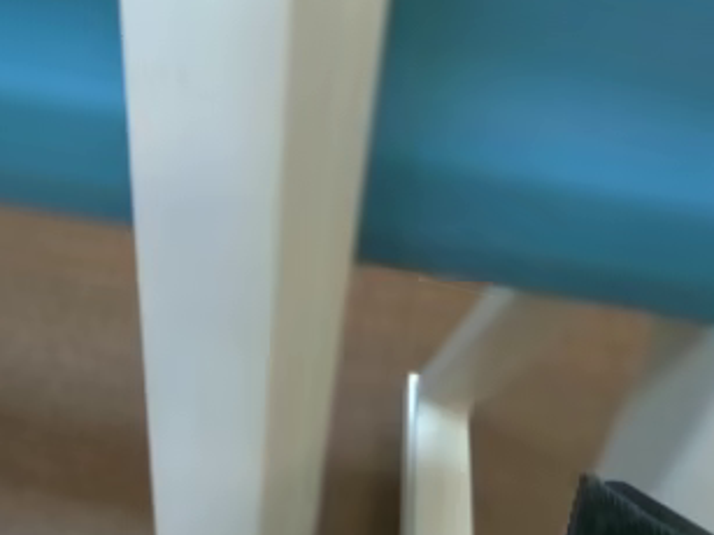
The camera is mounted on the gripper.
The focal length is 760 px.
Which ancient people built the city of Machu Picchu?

Machu Picchu was built by the Inca in the 15th century.

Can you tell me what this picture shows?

It is a blurry close-up of pale flat-sided bars and a smooth blue object in front of a brown background, with a dark piece poking in at the lower right corner.

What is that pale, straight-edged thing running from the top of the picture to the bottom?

It looks like an upright post or bar with flat sides, though the blur hides exactly what it belongs to.

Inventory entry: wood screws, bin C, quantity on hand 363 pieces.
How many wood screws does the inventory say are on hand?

The inventory lists 363 pieces on hand.

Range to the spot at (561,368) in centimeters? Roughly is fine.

38

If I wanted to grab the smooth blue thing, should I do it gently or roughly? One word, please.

Gently

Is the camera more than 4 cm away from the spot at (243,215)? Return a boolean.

True

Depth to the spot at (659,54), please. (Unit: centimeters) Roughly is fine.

10

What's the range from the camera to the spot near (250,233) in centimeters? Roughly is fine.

8

